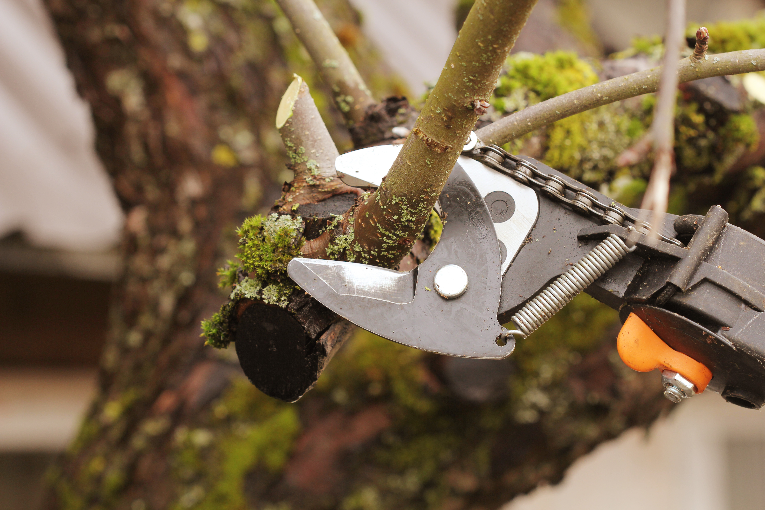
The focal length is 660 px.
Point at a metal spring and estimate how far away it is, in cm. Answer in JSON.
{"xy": [569, 284], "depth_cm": 23.3}
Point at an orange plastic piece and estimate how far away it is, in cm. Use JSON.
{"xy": [656, 353], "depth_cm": 23.7}
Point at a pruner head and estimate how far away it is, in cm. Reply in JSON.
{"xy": [428, 288], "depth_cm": 23.1}
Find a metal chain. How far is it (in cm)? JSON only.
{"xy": [559, 189], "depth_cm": 24.7}
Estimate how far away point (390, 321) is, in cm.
22.6
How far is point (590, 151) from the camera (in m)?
0.356
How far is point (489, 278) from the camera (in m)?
0.234
